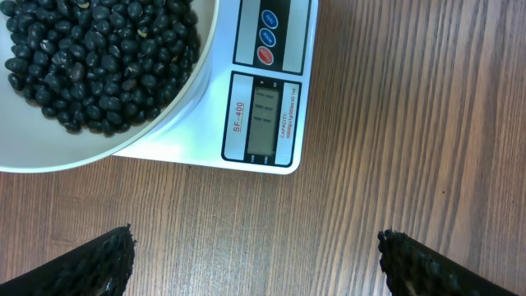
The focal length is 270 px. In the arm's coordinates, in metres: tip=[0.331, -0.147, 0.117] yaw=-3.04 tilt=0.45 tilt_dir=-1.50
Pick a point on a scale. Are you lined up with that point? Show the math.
Scale: pixel (236, 131)
Where the gripper would land: (260, 188)
Gap right in the image ≈ -0.019 m
Gap up in the image ≈ 0.046 m
Image right, in the arm's axes = (cos(yaw), sin(yaw)) = (cos(-3.04), sin(-3.04)) = (-0.995, -0.101)
Image up, in the arm's axes = (-sin(yaw), cos(yaw)) = (0.101, -0.995)
Move = gap right · image right + gap up · image up = -0.019 · (-0.995, -0.101) + 0.046 · (0.101, -0.995) = (0.024, -0.044) m
Goal = tip + move = (0.331, -0.147) + (0.024, -0.044) = (0.355, -0.191) m
Length of the move = √(0.024² + (-0.044)²) = 0.050 m
Lined up (within 0.02 m)? 0.050 ≥ 0.02, so no
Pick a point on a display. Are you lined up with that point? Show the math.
Display: pixel (261, 138)
Where the gripper would land: (260, 188)
Gap right in the image ≈ 0.000 m
Gap up in the image ≈ 0.041 m
Image right, in the arm's axes = (cos(yaw), sin(yaw)) = (cos(-3.04), sin(-3.04)) = (-0.995, -0.101)
Image up, in the arm's axes = (-sin(yaw), cos(yaw)) = (0.101, -0.995)
Move = gap right · image right + gap up · image up = 0.000 · (-0.995, -0.101) + 0.041 · (0.101, -0.995) = (0.004, -0.041) m
Goal = tip + move = (0.331, -0.147) + (0.004, -0.041) = (0.335, -0.188) m
Length of the move = √(0.004² + (-0.041)²) = 0.041 m
Lined up (within 0.02 m)? 0.041 ≥ 0.02, so no
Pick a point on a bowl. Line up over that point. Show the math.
Bowl: pixel (41, 148)
Where the gripper would land: (260, 188)
Gap right in the image ≈ -0.121 m
Gap up in the image ≈ 0.032 m
Image right, in the arm's axes = (cos(yaw), sin(yaw)) = (cos(-3.04), sin(-3.04)) = (-0.995, -0.101)
Image up, in the arm's axes = (-sin(yaw), cos(yaw)) = (0.101, -0.995)
Move = gap right · image right + gap up · image up = -0.121 · (-0.995, -0.101) + 0.032 · (0.101, -0.995) = (0.124, -0.020) m
Goal = tip + move = (0.331, -0.147) + (0.124, -0.020) = (0.455, -0.167) m
Length of the move = √(0.124² + (-0.020)²) = 0.126 m
Lined up to begin with (within 0.02 m)? 0.126 ≥ 0.02, so no
